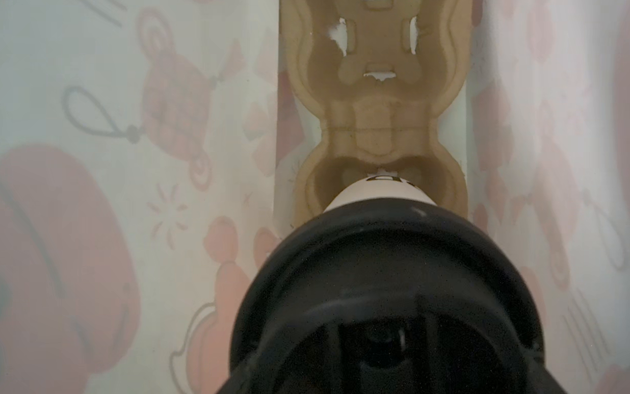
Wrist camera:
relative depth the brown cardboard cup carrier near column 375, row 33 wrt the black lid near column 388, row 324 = 4.1in
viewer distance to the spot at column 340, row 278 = 3.2in
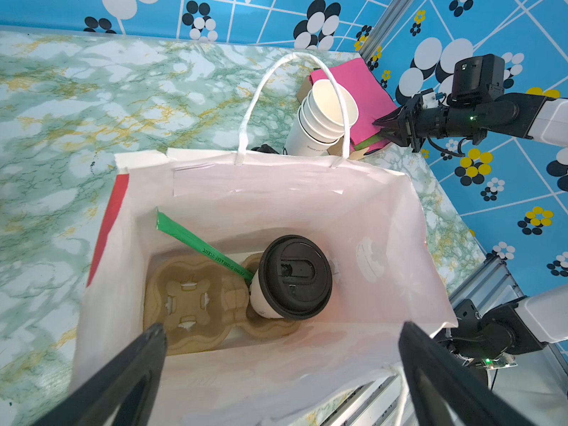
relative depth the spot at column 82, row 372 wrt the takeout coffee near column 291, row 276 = -6.5in
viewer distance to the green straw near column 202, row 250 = 9.3in
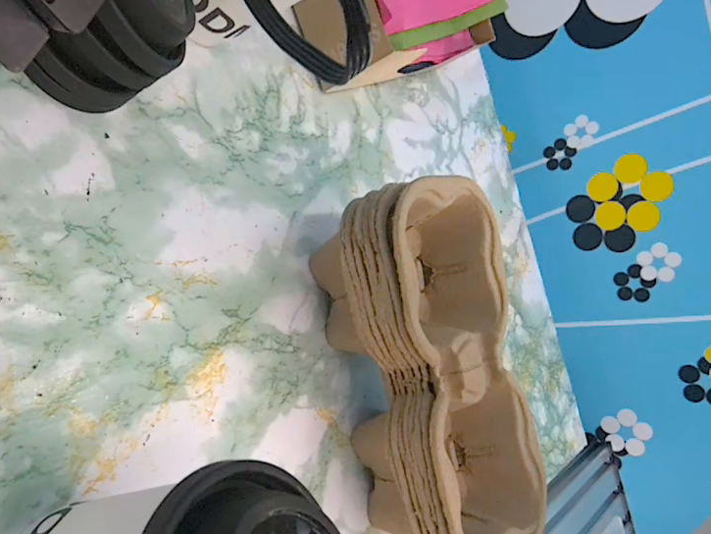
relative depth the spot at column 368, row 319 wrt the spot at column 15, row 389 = 5.6in
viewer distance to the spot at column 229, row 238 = 15.0in
